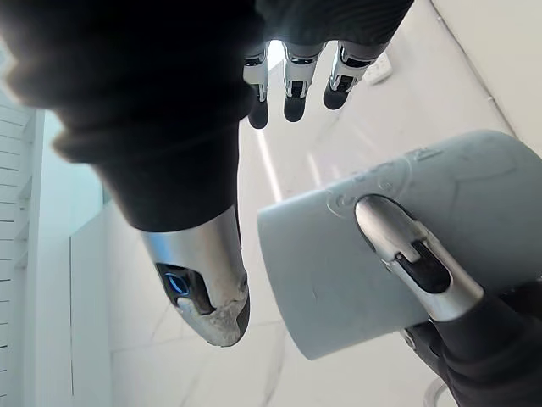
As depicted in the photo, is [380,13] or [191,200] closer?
[191,200]

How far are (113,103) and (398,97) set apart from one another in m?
0.793

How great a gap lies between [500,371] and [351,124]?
75.2 cm

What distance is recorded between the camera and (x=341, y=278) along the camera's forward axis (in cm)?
10.7

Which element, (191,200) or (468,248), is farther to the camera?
(468,248)

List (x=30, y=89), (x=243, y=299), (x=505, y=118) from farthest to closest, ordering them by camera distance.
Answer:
(x=505, y=118) → (x=243, y=299) → (x=30, y=89)

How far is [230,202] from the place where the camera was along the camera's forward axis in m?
0.065

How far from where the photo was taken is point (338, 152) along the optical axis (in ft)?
2.376

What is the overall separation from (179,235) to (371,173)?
9.0cm

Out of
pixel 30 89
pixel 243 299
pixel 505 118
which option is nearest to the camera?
pixel 30 89

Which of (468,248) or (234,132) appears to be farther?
(468,248)

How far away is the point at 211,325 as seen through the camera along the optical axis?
8.1cm

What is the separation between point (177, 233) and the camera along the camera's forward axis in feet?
0.197

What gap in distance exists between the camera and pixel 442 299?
85mm

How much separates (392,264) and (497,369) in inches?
1.82

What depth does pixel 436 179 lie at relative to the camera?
0.353 feet

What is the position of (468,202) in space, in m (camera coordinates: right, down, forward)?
(0.081, -0.004, 0.102)

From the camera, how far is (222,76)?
0.051 meters

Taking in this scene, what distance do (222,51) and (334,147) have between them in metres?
0.730

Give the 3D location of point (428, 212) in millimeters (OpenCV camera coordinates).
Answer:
(66, 0, 104)

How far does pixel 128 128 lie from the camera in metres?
0.046

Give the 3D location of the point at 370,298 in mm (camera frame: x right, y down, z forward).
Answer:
(44, 35, 106)

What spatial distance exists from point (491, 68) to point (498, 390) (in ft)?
2.005
